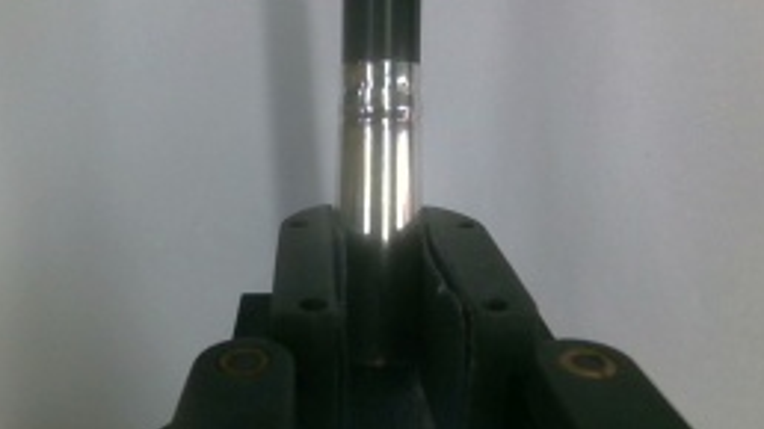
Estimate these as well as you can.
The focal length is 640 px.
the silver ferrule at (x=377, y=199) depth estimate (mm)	85
